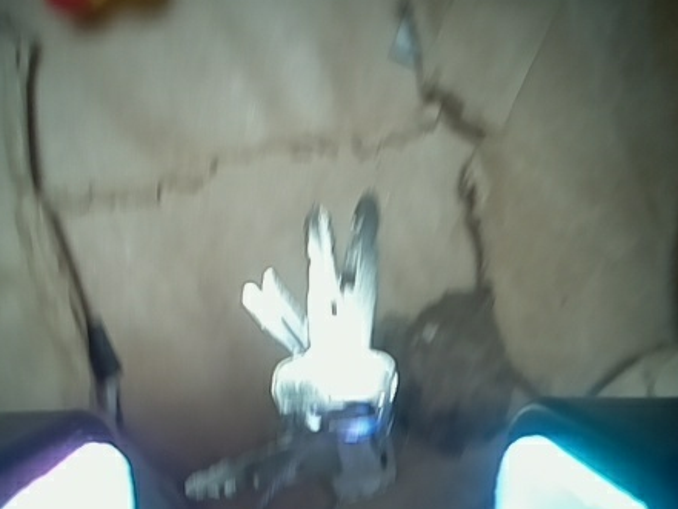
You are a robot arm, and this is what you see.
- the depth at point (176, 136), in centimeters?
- 12.1 cm.
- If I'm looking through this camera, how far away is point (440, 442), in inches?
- 4.5 in.
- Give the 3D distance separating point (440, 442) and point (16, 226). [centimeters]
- 10.7 cm.
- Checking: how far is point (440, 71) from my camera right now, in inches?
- 5.5 in.
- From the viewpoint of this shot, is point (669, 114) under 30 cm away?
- Yep.
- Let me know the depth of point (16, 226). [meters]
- 0.108 m.
